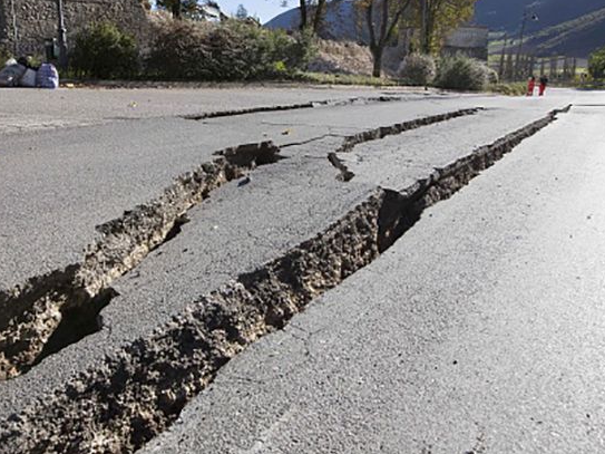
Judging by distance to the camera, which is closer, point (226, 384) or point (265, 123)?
point (226, 384)

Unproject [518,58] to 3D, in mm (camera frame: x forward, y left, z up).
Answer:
(54673, -23519, 18512)

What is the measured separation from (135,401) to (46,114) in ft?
16.5

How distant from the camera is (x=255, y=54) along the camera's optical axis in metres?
15.8

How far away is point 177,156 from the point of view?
129 inches

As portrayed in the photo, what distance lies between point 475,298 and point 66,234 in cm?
163

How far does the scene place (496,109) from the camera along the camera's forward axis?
951cm

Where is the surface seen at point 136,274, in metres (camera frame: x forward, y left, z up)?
(1.69, 0.60, -0.17)

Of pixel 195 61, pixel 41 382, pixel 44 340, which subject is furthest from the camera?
pixel 195 61

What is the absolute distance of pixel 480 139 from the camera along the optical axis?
4.97m

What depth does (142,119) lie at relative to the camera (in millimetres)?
5123

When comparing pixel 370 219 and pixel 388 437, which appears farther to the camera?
pixel 370 219

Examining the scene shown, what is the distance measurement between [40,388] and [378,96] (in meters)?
11.1

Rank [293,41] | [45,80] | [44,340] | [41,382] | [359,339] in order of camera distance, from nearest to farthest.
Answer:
1. [41,382]
2. [44,340]
3. [359,339]
4. [45,80]
5. [293,41]

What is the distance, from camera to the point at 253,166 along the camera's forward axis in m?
3.54

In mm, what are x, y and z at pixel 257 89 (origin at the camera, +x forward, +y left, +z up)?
(12056, 1154, 3502)

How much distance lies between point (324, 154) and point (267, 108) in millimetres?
3405

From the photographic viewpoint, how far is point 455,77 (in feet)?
75.3

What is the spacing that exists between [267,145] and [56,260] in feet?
8.35

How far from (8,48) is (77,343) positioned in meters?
23.6

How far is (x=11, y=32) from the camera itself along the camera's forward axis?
20028 millimetres

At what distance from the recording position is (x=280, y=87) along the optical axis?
44.9 feet

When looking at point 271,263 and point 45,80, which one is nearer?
point 271,263
